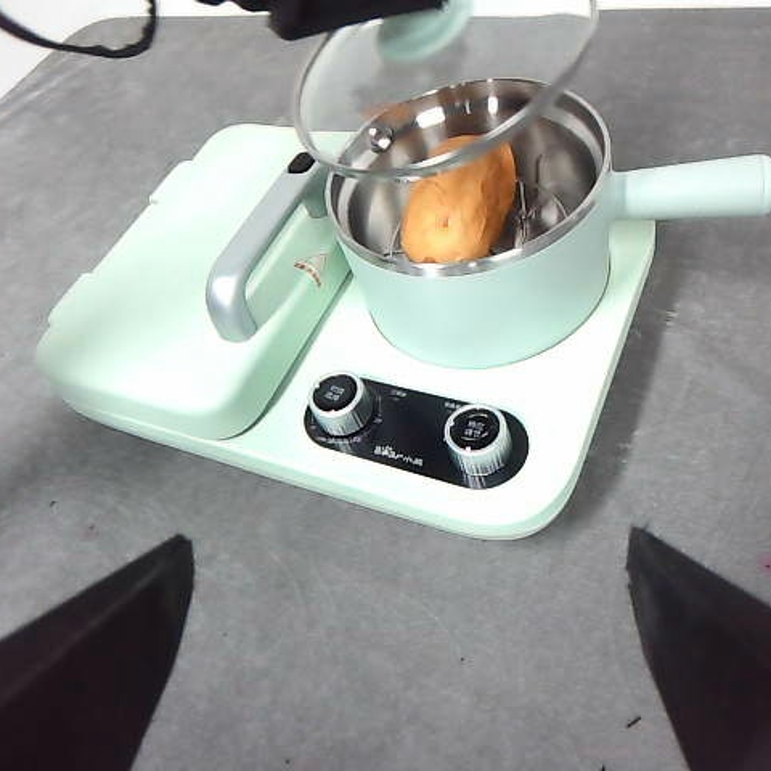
Q1. Check the distance from my fingertips to the potato at pixel (x=455, y=212). Use mm.
A1. 292 millimeters

